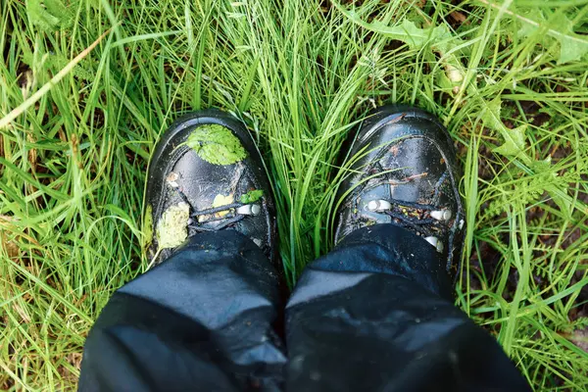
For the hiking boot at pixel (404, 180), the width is 116 mm.
